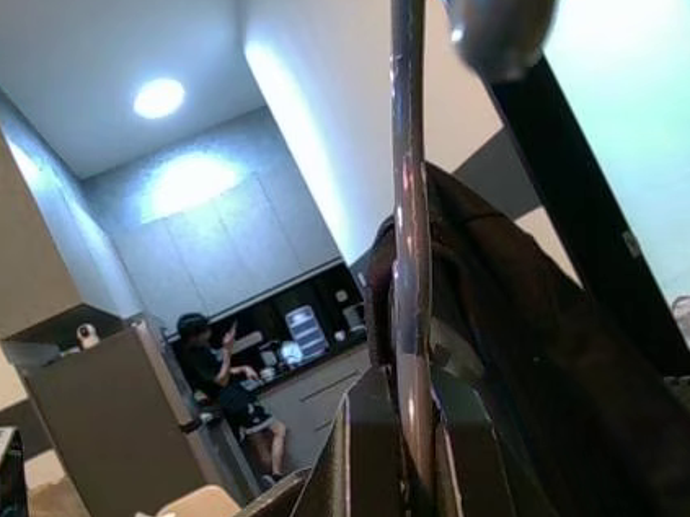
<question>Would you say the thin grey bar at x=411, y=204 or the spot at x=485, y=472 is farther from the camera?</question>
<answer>the thin grey bar at x=411, y=204</answer>
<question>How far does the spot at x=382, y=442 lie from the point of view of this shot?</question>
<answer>about 0.080 m</answer>
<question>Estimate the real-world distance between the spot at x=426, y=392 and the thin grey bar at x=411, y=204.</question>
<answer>about 0.028 m</answer>
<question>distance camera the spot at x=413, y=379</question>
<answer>about 0.087 m</answer>
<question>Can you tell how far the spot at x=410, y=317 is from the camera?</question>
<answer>about 0.093 m</answer>
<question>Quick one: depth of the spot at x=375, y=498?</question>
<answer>about 0.072 m</answer>
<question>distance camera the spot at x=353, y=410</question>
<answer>about 0.084 m</answer>
